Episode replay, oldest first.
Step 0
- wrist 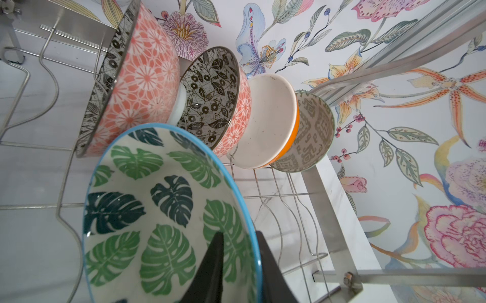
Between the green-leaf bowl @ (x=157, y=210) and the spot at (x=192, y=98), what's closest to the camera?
the green-leaf bowl @ (x=157, y=210)
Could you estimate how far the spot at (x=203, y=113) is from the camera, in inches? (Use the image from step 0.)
8.8in
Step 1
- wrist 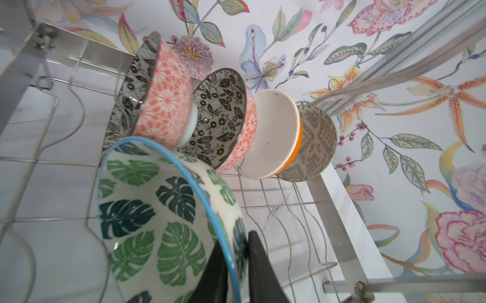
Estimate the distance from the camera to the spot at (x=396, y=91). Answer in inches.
17.9in
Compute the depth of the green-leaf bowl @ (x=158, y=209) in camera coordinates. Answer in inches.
5.4in
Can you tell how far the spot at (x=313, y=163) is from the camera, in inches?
10.9in
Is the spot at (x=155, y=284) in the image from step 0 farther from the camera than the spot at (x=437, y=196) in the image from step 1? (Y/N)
N
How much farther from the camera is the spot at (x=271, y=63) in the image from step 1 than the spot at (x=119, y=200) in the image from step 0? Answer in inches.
10.9in
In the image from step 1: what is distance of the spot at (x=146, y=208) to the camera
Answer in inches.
5.3in
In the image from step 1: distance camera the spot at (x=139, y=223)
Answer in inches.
5.2in
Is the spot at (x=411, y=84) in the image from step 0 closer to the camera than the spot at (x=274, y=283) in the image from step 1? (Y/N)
N
